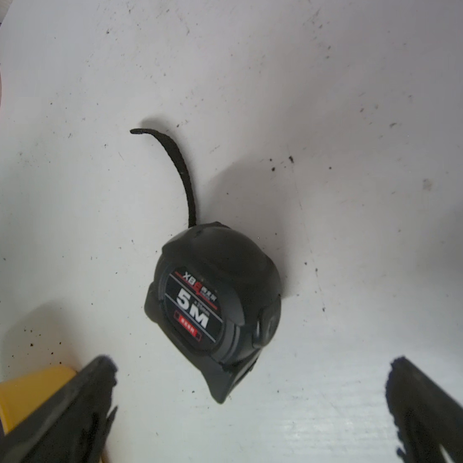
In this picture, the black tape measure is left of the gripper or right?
left

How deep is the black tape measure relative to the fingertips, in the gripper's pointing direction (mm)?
38 millimeters

